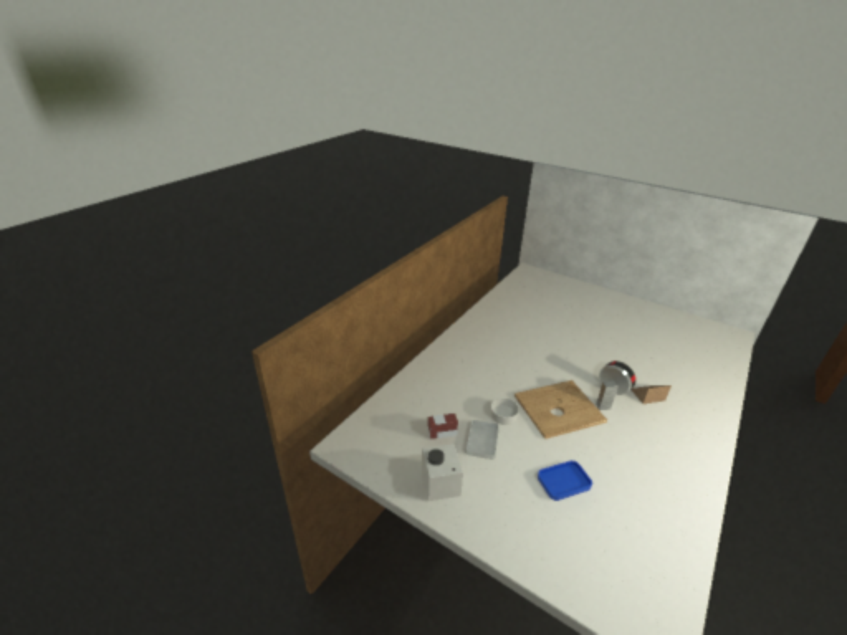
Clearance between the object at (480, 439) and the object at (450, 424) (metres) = 0.028 metres
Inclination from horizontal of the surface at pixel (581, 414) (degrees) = 0°
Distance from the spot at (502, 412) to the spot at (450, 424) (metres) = 0.155 metres
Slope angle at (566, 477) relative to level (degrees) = 1°
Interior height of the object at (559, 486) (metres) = 0.010 metres
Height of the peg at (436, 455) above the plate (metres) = 0.012 metres
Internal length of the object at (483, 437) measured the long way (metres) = 0.094 metres
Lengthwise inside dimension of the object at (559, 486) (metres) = 0.093 metres
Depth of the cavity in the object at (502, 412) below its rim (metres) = 0.022 metres
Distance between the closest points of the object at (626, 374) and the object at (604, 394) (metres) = 0.043 metres
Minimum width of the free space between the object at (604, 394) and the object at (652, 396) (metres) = 0.089 metres
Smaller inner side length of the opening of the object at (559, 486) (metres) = 0.064 metres
